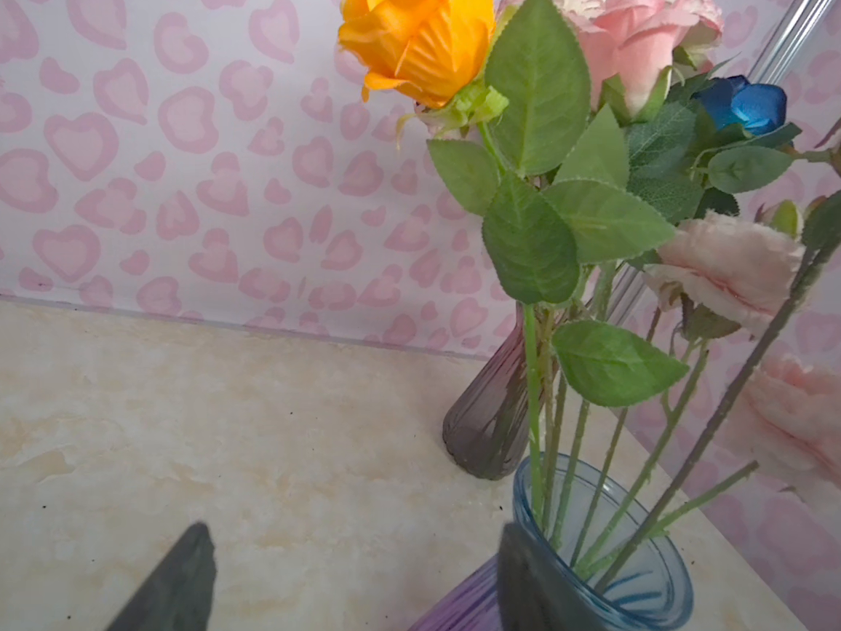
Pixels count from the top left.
(1) How far forward along the gripper's axis does the pink rose located at 803,422 sit relative to the gripper's fingertips? Give it in millimetres.
Solution: Roughly 120 mm.
(2) How far across, left or right, is the stem located at 818,255 from the jaws? Give it in millimetres.
Solution: Maybe 223 mm right.
(3) For alignment with the pink rose located at 803,422, what lateral step should the arm take? Give it in millimetres.
Solution: 226 mm right.
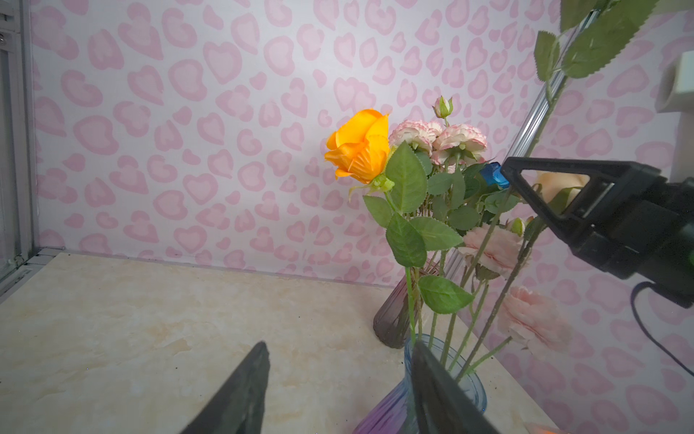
(4) How far forward along the gripper's axis does the vase located at 391,418 sit relative to the gripper's fingertips? Give it in millimetres.
Solution: Roughly 108 mm.
(5) How far across, left or right, is the stem located at 471,369 from the jaws? Give it in millimetres.
Solution: Maybe 172 mm right.
(6) For alignment with the pink rose located at 531,320, what lateral step should the arm take? Give it in millimetres.
Solution: 219 mm right.
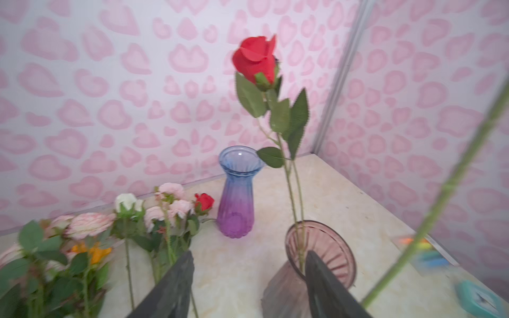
(7) How far forward along the gripper's axis does the long green stem located at 126,239 sit relative to the gripper's fingertips? Give it in millimetres.
Solution: Roughly 233 mm.
(8) How far across, left or right, is the long green stem located at 126,239 from the jaws? Give it in millimetres.
Solution: Maybe 277 mm left.
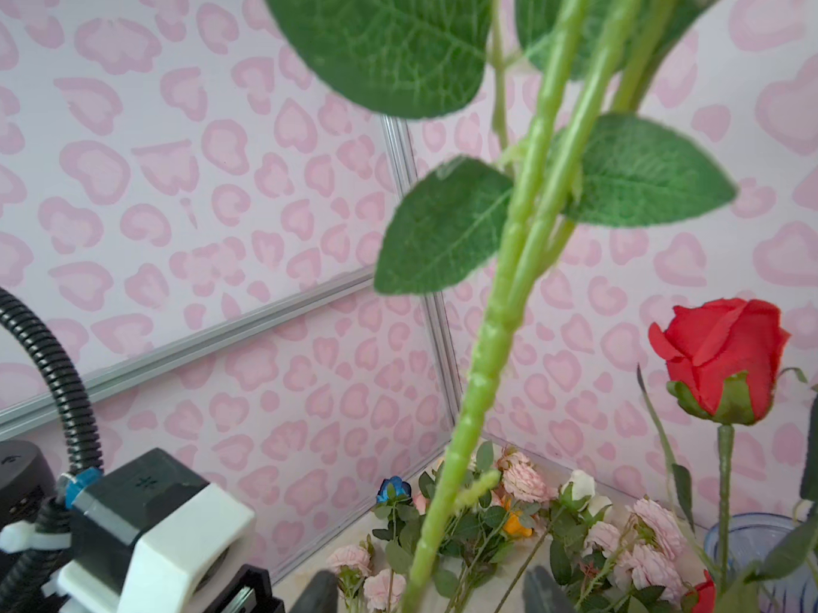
(9) How far forward along the gripper's axis does the red rose located at 724,340 sit relative to the gripper's fingertips? Give it in millimetres.
Solution: Roughly 107 mm.
(10) How far across, left or right, is the red rose located at 724,340 from the jaws? Give it in millimetres.
Solution: Maybe 140 mm right.
